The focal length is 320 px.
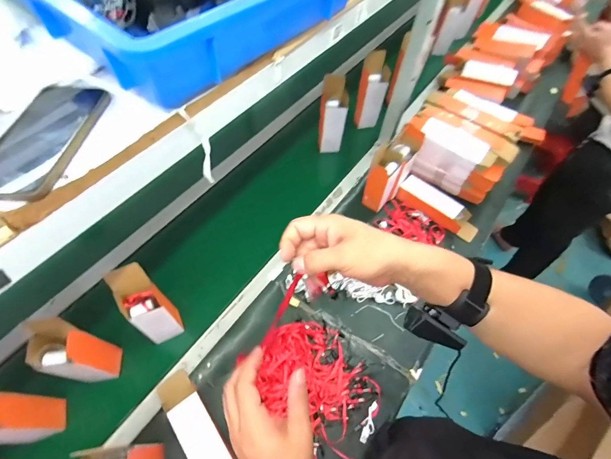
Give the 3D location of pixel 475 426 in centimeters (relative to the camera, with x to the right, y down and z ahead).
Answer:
(71.0, 81.9, 135.3)

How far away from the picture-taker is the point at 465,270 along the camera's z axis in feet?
1.13

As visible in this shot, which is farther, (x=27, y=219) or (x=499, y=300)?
(x=499, y=300)

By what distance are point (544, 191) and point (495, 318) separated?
1.25 meters

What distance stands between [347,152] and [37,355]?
1.03 meters

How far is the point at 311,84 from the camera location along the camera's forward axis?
1215 mm

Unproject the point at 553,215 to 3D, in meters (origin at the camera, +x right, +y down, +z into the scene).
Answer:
(1.014, -0.059, 1.331)

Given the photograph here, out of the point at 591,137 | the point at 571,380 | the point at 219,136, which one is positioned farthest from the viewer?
the point at 219,136

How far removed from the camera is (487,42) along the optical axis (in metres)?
1.21

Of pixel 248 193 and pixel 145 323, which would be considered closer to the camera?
pixel 145 323

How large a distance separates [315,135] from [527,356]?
0.98 meters

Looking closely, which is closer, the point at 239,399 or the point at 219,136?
the point at 239,399

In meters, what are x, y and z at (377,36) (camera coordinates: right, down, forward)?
(0.242, -0.645, 1.085)

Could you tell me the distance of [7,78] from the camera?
1.166 feet

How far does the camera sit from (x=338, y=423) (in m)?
0.66

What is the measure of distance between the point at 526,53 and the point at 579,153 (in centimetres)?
41.0

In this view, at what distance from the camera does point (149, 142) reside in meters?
0.35

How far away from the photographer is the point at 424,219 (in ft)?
3.10

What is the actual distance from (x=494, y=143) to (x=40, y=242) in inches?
37.39

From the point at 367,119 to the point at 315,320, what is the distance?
2.284 feet

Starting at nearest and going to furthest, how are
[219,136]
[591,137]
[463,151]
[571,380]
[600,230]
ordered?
1. [571,380]
2. [463,151]
3. [591,137]
4. [219,136]
5. [600,230]

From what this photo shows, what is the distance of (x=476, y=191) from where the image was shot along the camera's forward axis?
0.93 m

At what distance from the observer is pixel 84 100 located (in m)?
0.36
